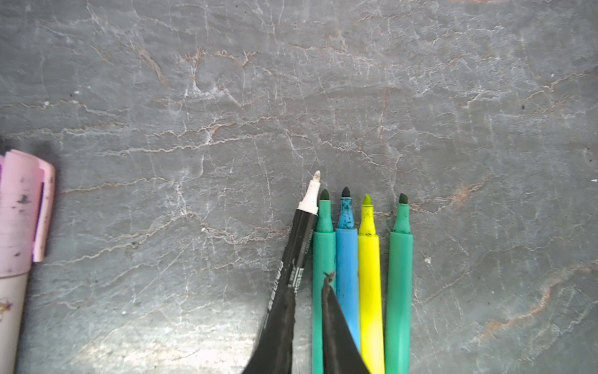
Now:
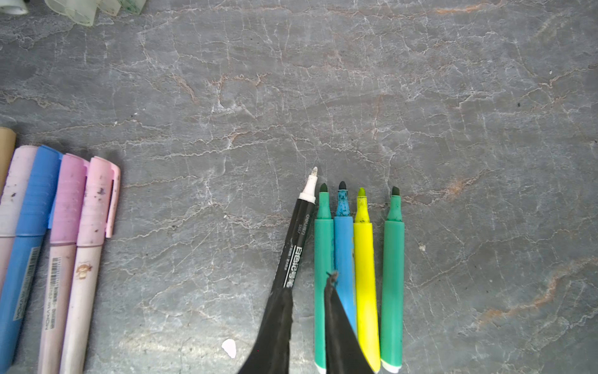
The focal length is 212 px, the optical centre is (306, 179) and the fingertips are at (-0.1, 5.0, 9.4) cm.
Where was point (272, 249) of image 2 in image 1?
[262, 268]
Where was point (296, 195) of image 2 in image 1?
[293, 204]
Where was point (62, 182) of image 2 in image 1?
out of view
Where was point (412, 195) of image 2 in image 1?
[418, 203]
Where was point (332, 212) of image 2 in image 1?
[333, 224]
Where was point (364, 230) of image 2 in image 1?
[371, 244]
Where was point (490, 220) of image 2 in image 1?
[493, 228]
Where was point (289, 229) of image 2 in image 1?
[287, 246]
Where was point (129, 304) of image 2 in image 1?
[71, 348]
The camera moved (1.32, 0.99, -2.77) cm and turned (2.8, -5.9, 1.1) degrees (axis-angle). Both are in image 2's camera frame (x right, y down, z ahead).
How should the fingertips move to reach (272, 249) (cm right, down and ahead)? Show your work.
Match in image 1: (262, 268)
Lens distortion: small
Without the rotation = (262, 268) rotated by (-2.8, 5.9, -1.1) degrees = (285, 280)
Parallax in y = 280 - 249 = 31 px
Pixels from centre = 280 - 179 = 101 px
Depth = (focal length · move down - pixels from centre · move ahead) / parallax = (212 · 0.99 - 101 · (-2.77)) / 31 = (209.88 - (-279.77)) / 31 = 489.65 / 31 = 15.8 cm
Right of the camera ≈ -2.6 cm
Down from the camera ≈ 4.9 cm
From the fingertips = (right, down, depth) - fingertips = (-2.6, 4.9, 15.8) - (-0.1, 5.0, 9.4) = (-2.5, -0.1, 6.4) cm
Between the fingers? no
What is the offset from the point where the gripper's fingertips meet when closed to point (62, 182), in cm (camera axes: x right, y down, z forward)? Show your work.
Match in image 1: out of view, so can't triangulate
Depth by eye ≈ 14.6 cm
Right of the camera = (x - centre x) · depth / focal length = (62 - 306) · 14.6 / 212 = -16.8 cm
Down from the camera = (y - centre y) · depth / focal length = (182 - 179) · 14.6 / 212 = 0.2 cm
From the fingertips = (right, down, depth) - fingertips = (-16.8, 0.2, 14.6) - (-0.1, 5.0, 9.4) = (-16.7, -4.8, 5.2) cm
Between the fingers? no
